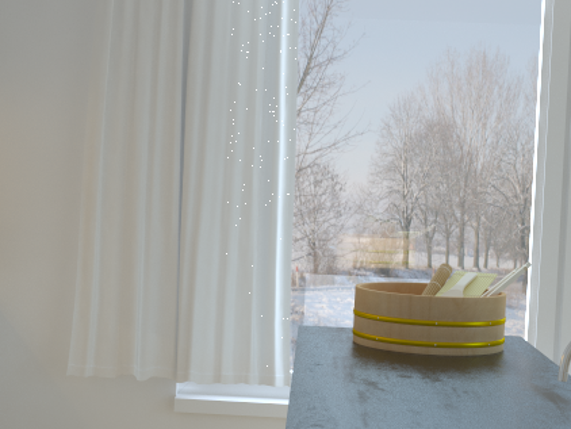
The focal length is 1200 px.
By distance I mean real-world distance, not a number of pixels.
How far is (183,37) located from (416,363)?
1.93 metres

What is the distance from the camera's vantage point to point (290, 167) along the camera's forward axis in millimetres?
4263

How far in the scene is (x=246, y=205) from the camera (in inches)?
165

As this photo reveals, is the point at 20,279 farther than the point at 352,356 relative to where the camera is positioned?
Yes

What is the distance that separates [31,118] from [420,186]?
1.43 m

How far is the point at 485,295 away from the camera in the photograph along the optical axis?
302cm

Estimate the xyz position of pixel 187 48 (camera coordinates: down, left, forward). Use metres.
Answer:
(-0.59, 0.35, 4.24)

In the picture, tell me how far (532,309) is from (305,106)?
3.62 feet

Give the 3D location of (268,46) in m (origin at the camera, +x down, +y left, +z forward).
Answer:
(-0.59, 0.06, 4.24)

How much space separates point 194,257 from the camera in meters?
4.17

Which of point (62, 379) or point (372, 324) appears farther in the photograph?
point (62, 379)

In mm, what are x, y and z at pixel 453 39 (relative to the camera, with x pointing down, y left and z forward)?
(-631, -608, 4342)

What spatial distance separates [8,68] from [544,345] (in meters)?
2.17

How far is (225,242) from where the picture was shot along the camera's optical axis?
13.7ft

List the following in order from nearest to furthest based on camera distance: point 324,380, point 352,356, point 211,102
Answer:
point 324,380
point 352,356
point 211,102

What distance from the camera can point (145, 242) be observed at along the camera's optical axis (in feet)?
13.8

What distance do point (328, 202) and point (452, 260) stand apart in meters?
0.50

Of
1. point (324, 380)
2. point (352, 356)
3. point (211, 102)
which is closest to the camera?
point (324, 380)

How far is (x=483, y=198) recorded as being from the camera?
14.3 ft

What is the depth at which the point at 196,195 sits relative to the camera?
419cm

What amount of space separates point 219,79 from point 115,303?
2.87ft

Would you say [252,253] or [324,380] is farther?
[252,253]

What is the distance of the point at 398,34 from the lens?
4.35m
